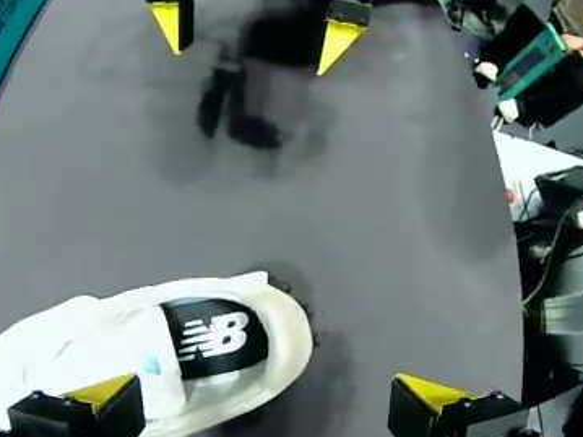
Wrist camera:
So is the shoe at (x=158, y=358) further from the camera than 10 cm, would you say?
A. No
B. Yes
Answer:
B. Yes
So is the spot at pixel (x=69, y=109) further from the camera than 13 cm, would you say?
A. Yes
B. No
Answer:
A. Yes
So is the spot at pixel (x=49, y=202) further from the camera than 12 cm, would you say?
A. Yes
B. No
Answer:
A. Yes
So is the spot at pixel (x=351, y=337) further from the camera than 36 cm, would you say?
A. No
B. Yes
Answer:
A. No
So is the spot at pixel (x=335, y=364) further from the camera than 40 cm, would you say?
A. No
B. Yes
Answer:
A. No
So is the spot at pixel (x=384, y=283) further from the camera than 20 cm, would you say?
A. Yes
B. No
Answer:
A. Yes
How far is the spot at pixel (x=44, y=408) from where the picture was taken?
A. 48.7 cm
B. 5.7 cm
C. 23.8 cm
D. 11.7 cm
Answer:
B. 5.7 cm
